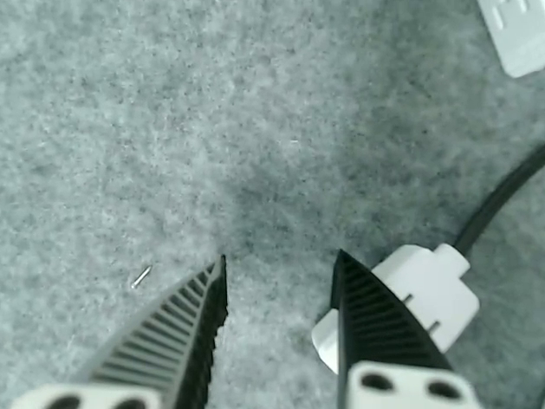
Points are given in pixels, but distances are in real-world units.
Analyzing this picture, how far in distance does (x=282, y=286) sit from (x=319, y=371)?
0.113 ft

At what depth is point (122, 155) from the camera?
0.451 feet

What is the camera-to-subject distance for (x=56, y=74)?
0.135m

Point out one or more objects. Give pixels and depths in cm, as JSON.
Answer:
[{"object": "grey mat", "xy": [209, 125], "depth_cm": 13.6}, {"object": "black lead", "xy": [505, 198], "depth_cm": 13.7}, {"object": "white socket block", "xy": [438, 293], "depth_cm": 12.5}]

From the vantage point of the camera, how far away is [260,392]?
0.146 m

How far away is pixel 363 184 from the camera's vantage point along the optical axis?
0.453 feet

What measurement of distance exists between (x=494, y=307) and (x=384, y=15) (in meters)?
0.109

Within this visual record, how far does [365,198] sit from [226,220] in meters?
0.050

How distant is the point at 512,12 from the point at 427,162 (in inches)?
1.97

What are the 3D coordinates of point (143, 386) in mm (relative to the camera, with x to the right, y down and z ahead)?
(-25, 35, 75)

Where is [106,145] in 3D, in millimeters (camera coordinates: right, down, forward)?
(-58, -21, 137)

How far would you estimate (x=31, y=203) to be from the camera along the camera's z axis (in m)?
0.139

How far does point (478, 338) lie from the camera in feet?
0.469

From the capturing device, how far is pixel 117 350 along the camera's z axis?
0.276ft

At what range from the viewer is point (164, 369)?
0.259ft
